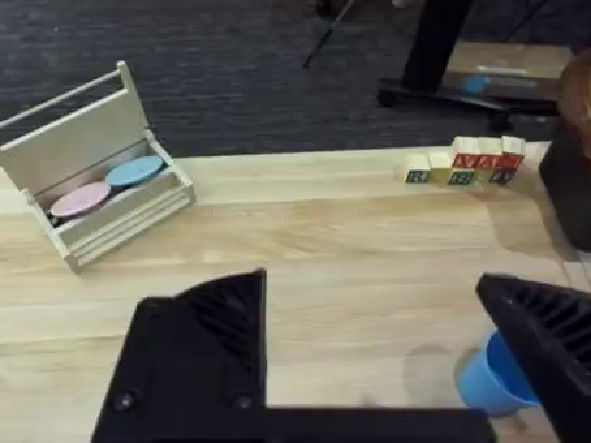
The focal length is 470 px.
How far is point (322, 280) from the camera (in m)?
0.599
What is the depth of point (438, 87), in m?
1.920
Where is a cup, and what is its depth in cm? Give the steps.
Location: (494, 385)
Opposite edges: (475, 355), (508, 413)
Apparent size = √((508 - 475)² + (413 - 355)²) = 67 px
Physical size ≈ 6.5 cm
Distance from the camera = focal length × physical size / apparent size = 470 × 6.5 / 67 = 45.6 cm
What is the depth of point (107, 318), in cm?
57.3
